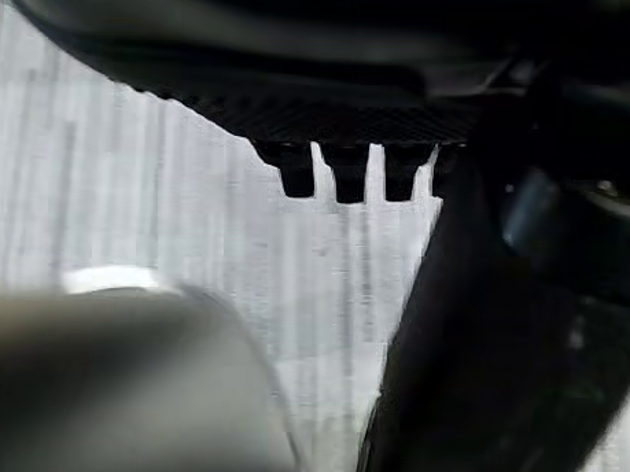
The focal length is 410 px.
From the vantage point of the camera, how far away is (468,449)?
0.195ft

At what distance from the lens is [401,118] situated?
0.066 m

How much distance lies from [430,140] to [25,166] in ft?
2.626

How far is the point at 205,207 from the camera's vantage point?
676 mm

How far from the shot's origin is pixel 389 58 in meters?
0.052

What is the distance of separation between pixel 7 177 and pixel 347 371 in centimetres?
60.2

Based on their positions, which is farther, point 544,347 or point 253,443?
point 253,443

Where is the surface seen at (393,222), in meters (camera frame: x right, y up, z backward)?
(0.124, 0.021, -0.642)

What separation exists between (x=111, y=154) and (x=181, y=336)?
636 mm

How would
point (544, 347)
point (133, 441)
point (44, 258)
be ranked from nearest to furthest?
1. point (544, 347)
2. point (133, 441)
3. point (44, 258)

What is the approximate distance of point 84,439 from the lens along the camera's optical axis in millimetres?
115

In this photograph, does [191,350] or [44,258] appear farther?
[44,258]

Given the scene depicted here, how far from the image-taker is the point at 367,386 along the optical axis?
0.580 metres

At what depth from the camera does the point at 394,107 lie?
6.2 cm

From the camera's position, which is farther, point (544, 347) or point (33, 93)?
point (33, 93)

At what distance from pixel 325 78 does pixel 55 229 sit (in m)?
0.740

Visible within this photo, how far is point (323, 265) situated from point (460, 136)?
56.8 centimetres

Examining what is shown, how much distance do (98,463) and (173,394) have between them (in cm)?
2.7

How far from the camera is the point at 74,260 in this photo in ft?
2.208

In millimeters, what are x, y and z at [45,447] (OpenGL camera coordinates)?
(-64, -52, -110)

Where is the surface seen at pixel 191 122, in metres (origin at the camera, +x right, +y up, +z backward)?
(-0.194, 0.183, -0.719)

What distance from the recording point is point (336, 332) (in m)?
0.605

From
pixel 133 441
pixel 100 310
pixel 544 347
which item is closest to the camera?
pixel 544 347
